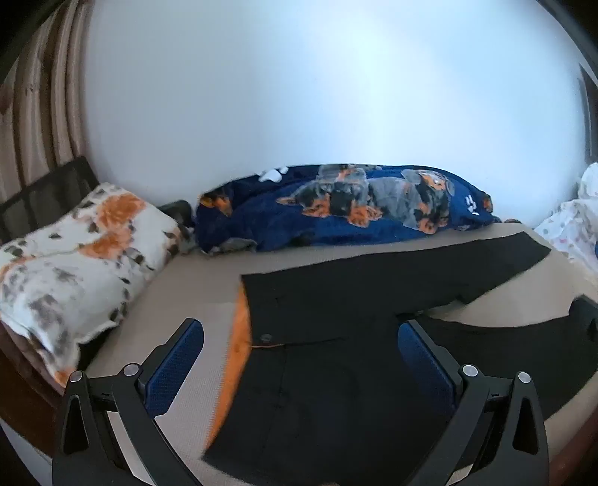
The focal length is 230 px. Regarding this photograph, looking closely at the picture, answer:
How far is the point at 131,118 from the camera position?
0.561 metres

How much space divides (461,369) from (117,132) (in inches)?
40.62

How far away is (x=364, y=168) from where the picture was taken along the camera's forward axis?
0.581m

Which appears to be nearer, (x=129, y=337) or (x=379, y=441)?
(x=379, y=441)

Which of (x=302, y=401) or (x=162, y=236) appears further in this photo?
(x=162, y=236)

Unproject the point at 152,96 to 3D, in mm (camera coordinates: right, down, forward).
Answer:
(-505, -541, 535)

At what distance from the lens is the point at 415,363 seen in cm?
8.9

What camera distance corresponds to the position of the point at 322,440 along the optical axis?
0.196m

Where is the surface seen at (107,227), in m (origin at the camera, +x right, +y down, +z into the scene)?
(-0.567, -0.077, 0.509)

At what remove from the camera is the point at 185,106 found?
56.1 centimetres

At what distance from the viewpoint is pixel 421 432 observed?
179 mm

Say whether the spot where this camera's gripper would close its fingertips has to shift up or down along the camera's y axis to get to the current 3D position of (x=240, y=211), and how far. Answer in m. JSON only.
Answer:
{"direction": "up", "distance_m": 0.147}

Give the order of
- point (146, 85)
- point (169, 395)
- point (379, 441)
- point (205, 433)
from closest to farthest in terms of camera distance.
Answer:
point (169, 395)
point (379, 441)
point (205, 433)
point (146, 85)

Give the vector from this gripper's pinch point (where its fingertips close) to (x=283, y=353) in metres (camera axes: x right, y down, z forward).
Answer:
(-0.024, 0.114, 0.192)

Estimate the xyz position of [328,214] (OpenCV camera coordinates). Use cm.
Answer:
(7.4, -9.8, 57.7)

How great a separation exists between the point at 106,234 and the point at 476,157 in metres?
1.183

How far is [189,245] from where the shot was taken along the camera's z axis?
2.307 feet

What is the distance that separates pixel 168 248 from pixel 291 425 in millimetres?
608

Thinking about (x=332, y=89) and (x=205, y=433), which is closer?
(x=205, y=433)

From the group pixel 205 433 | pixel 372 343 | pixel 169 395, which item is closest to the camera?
pixel 169 395

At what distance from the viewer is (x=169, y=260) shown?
2.074 ft

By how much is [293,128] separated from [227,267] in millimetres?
432

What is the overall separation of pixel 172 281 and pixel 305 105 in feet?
2.031

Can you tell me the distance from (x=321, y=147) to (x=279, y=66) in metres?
0.285

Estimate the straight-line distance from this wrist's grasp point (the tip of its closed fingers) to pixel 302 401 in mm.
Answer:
189

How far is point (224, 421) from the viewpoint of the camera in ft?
0.732

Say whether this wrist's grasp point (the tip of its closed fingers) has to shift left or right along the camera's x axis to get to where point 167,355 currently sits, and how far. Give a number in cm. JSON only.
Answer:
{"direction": "left", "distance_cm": 5.2}
